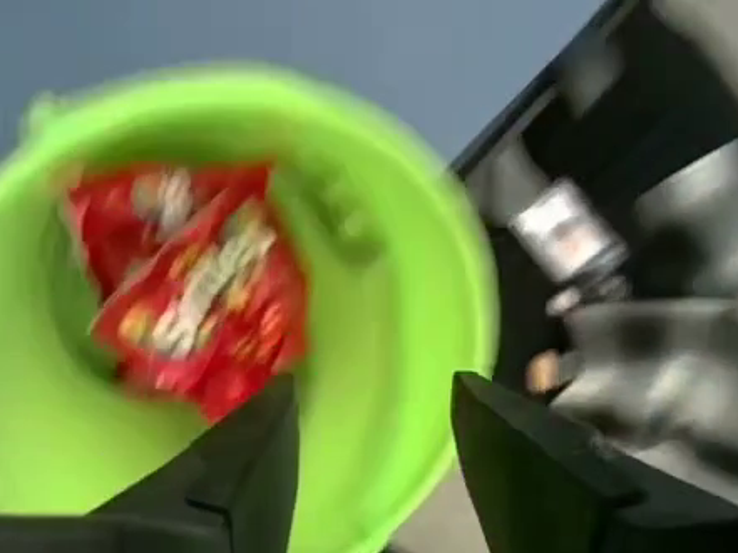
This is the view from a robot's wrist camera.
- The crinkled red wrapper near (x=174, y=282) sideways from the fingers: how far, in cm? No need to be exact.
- left by 6 centimeters
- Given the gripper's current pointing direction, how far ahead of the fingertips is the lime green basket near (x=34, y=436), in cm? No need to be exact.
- 3 centimeters
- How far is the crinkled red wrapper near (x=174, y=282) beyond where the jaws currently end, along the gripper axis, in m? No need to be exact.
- 0.07 meters
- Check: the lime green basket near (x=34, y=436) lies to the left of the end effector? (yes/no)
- yes
